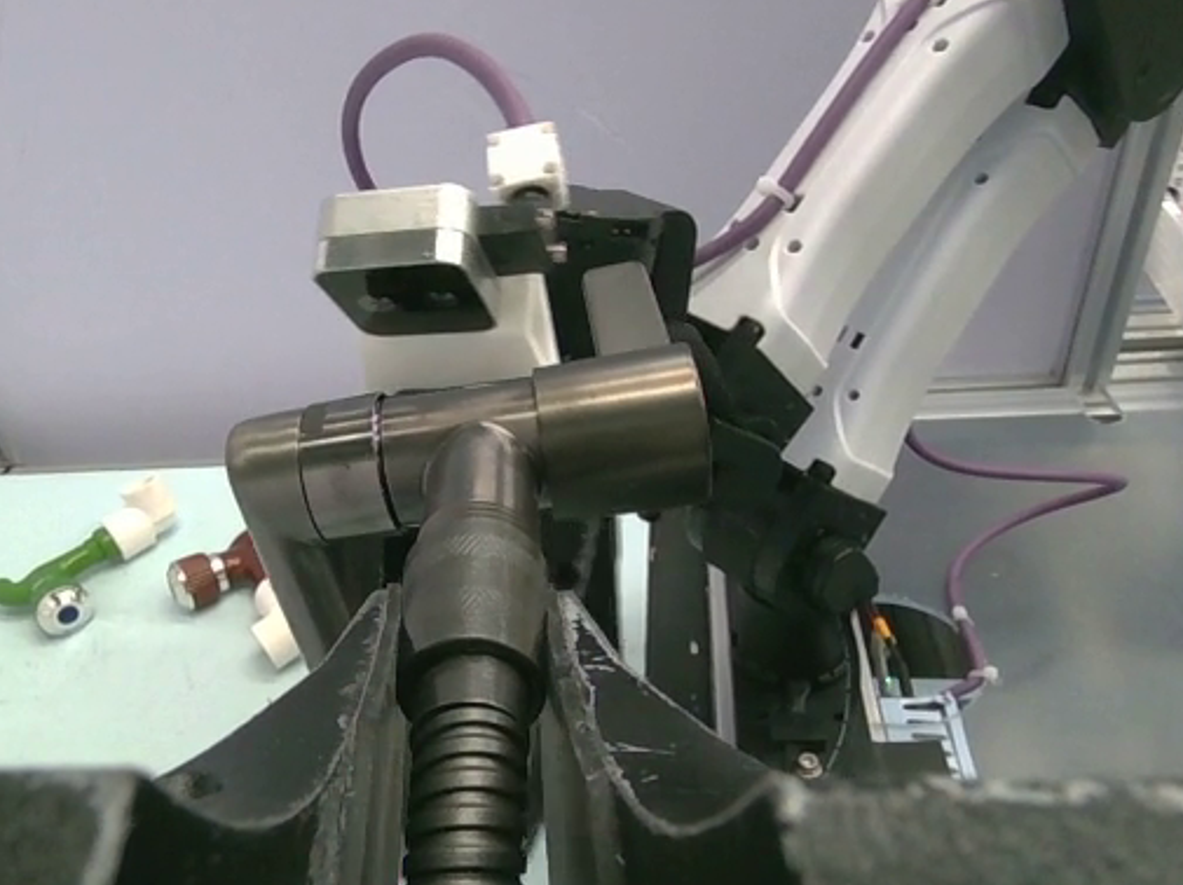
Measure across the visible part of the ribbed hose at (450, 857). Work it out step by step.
Physical span: about 1.5 cm
Edges: (406, 855), (523, 862)
Apparent span = sqrt((523 - 406)^2 + (862 - 855)^2) = 117 px
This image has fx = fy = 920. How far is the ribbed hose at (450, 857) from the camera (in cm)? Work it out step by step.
Distance from the camera = focal length * physical span / apparent span = 920 * 1.5 / 117 = 11.8 cm
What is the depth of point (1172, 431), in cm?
65.9
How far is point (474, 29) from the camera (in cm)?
64.9
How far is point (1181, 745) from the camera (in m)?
0.464
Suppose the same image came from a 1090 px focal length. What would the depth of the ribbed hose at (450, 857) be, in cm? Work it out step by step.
Distance from the camera = focal length * physical span / apparent span = 1090 * 1.5 / 117 = 14.0 cm
